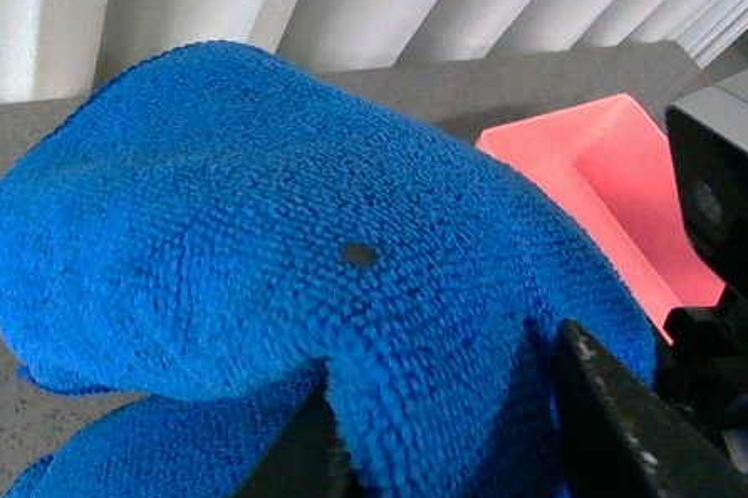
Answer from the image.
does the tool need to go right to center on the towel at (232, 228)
nope
